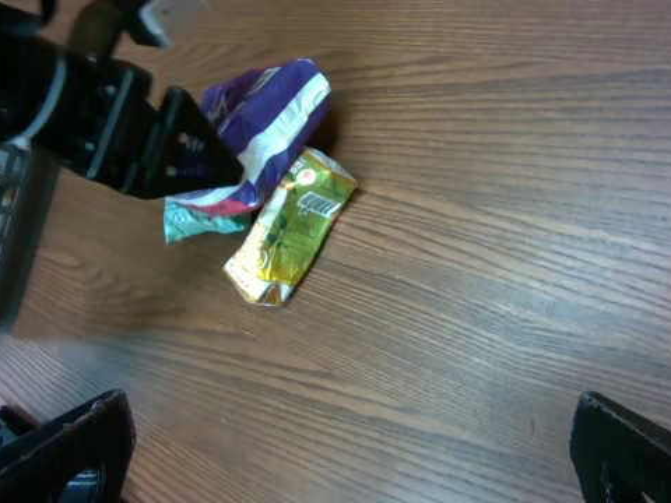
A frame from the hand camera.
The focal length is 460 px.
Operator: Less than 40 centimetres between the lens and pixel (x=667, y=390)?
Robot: Yes.
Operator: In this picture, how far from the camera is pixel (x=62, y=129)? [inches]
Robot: Roughly 9.7 inches.
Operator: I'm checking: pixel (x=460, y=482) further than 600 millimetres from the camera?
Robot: No.
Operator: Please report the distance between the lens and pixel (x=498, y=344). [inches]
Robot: Close to 12.8 inches.
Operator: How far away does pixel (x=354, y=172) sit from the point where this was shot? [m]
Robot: Roughly 0.405 metres from the viewpoint.
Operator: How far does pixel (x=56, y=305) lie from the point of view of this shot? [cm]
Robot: 57.3 centimetres.
